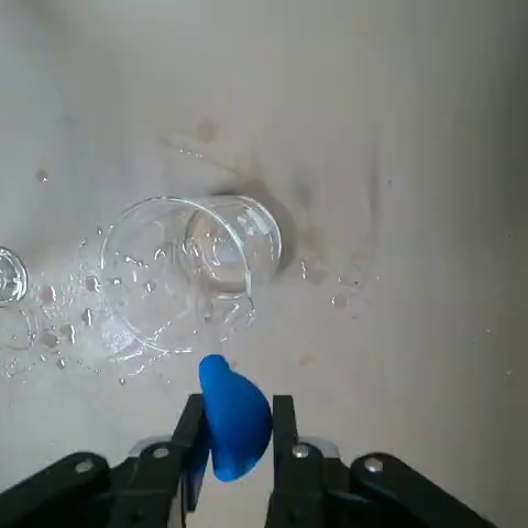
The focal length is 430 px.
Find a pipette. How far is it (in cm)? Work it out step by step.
Position in the image: (233, 418)
Endpoints: (231, 369), (245, 474)
Size in pixels = sqrt((245 - 231)^2 + (474 - 369)^2) = 106 px
Physical size ≈ 3.5 cm
Depth = focal length * physical size / size in pixels = 430 * 3.5 / 106 = 14.2 cm
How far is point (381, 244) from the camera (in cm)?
33.4
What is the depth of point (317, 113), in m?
0.324
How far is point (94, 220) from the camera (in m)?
0.378
